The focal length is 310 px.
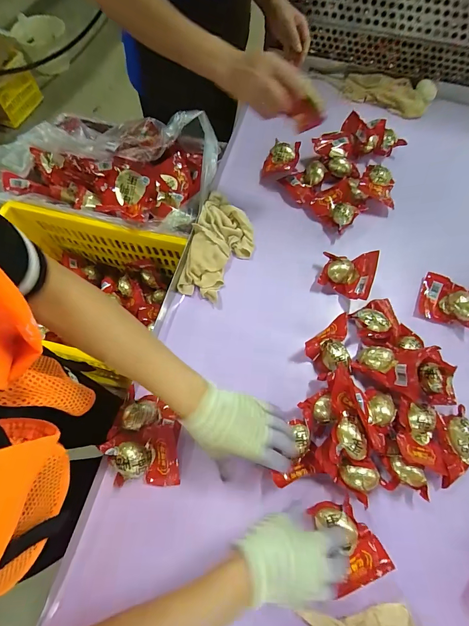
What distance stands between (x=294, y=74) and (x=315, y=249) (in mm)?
329

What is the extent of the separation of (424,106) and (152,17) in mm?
698

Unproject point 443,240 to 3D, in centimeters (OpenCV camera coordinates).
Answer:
(57.3, -19.9, 84.6)

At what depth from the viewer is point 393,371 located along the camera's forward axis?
51.8 centimetres

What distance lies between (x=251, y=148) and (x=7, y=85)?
5.256 feet

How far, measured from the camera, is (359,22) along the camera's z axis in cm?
73.7

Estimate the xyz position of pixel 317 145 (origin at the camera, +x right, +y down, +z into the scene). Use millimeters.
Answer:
(188, -378, 696)

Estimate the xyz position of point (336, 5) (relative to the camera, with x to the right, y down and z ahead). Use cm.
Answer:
(23.9, -71.8, 72.2)

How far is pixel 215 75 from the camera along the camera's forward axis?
1.671ft

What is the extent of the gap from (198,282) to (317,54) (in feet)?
2.39

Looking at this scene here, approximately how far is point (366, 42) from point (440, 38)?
166 millimetres

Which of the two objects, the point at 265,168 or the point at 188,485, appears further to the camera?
the point at 265,168

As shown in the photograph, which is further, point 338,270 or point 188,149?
point 188,149

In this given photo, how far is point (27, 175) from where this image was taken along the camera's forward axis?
72.4 cm

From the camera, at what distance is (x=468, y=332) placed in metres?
0.59

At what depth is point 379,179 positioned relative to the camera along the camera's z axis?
664mm

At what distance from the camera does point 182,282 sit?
0.60 m

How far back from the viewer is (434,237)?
2.800ft

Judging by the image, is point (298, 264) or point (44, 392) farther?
point (298, 264)

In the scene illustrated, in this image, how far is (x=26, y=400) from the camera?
36.0cm

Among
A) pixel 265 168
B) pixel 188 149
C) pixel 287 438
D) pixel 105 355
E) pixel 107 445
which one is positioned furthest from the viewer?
pixel 188 149

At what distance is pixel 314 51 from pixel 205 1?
0.999 feet

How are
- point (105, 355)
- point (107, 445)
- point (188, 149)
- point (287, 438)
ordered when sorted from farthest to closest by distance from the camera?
point (188, 149) > point (107, 445) > point (287, 438) > point (105, 355)
